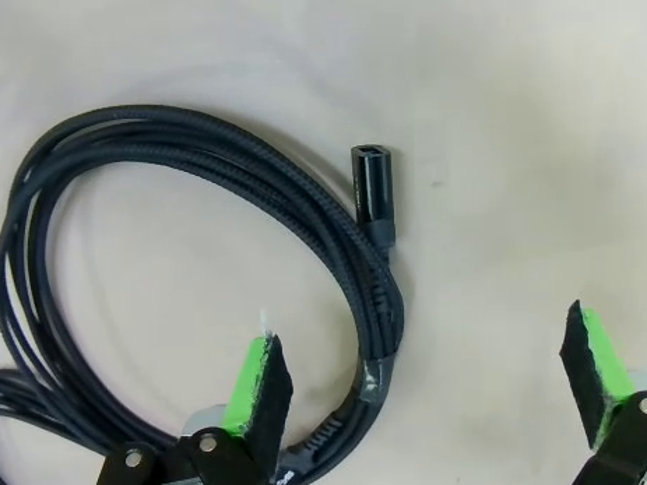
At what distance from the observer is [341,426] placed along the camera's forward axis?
18.8 cm

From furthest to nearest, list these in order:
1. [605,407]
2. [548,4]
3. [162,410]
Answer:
[162,410] → [548,4] → [605,407]

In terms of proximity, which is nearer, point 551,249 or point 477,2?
point 477,2

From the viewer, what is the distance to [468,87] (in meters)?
0.151

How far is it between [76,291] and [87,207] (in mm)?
39

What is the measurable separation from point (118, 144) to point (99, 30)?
0.045 metres

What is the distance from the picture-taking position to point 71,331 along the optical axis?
205mm

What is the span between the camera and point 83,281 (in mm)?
195

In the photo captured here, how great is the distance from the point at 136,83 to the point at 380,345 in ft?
0.411

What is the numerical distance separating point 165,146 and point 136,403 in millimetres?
124

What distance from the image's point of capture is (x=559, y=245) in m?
0.165

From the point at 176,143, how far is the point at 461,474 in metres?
0.182

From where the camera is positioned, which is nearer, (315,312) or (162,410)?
(315,312)

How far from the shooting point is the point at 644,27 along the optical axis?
0.442ft

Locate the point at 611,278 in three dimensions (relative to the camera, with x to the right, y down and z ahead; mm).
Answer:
(106, 14, 167)

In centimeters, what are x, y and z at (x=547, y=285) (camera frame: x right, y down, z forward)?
(8.0, 1.6, 17.1)

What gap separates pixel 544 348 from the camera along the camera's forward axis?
180 millimetres

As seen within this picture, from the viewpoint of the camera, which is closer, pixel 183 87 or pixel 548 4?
pixel 548 4

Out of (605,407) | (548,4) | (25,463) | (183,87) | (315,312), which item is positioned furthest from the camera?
(25,463)

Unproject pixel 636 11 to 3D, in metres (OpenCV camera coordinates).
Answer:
(0.104, -0.076, 0.133)

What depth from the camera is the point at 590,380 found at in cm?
10.8

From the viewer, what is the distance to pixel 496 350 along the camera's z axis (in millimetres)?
182

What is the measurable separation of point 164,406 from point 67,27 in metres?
0.162
